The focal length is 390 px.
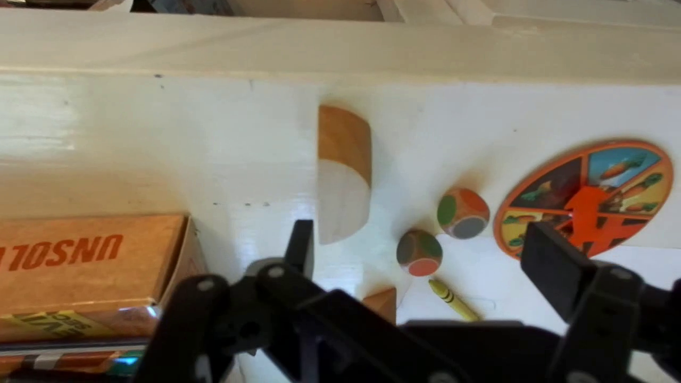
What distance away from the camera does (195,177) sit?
0.19 m

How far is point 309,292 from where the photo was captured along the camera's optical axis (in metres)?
0.10

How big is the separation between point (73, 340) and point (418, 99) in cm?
18.8

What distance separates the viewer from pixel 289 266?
118mm

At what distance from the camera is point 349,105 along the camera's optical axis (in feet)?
0.55

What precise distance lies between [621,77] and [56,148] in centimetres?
24.8

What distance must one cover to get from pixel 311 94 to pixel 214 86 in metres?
0.04

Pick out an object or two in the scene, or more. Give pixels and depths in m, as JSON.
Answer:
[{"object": "half-round wooden block", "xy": [345, 175], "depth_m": 0.164}]

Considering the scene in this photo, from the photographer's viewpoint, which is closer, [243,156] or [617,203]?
[243,156]

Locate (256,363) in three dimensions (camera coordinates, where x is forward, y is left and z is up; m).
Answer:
(0.329, 0.074, -0.144)

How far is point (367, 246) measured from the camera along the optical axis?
234 mm

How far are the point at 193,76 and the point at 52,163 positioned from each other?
0.268 ft

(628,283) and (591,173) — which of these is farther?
(591,173)

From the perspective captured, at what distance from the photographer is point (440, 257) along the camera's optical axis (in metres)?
0.22

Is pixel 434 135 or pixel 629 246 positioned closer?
pixel 434 135

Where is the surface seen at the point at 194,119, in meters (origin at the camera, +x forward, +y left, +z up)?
(0.166, 0.063, 0.031)

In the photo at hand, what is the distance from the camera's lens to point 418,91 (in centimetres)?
16.4

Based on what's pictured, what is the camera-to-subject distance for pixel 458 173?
197 millimetres
